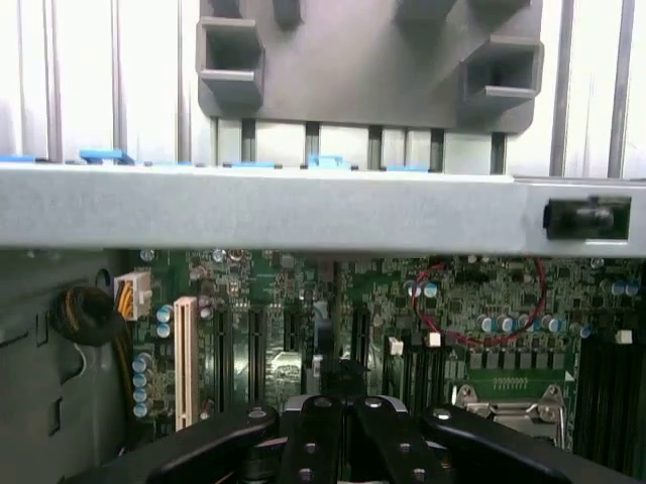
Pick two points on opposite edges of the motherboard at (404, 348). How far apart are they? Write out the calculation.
Real span ≈ 27.3 cm
Edge pixels: (135, 341), (580, 354)
Apparent span = sqrt((580 - 135)^2 + (354 - 341)^2) = 445 px
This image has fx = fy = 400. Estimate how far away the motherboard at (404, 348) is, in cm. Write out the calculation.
Distance from the camera = focal length * real span / apparent span = 400 * 27.3 / 445 = 24.5 cm
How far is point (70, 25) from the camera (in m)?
0.235
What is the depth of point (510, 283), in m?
0.241
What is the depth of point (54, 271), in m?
0.174
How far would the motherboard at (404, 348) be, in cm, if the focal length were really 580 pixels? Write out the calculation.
Distance from the camera = focal length * real span / apparent span = 580 * 27.3 / 445 = 35.6 cm
